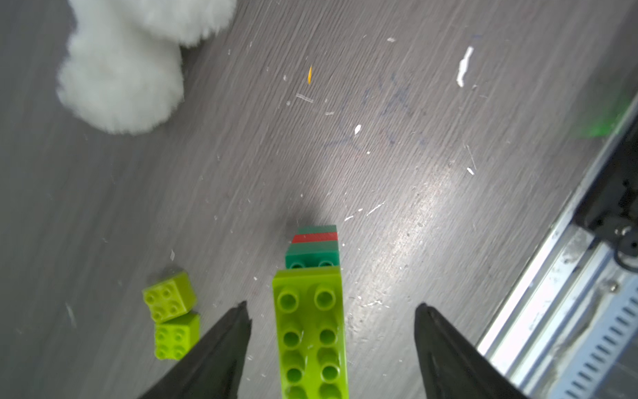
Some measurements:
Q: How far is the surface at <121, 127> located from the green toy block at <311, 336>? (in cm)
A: 18.9cm
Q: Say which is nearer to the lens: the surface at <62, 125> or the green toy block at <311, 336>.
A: the green toy block at <311, 336>
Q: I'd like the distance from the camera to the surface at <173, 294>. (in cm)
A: 22.3cm
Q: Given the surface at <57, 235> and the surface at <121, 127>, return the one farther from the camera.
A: the surface at <57, 235>
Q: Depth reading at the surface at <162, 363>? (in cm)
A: 25.3cm
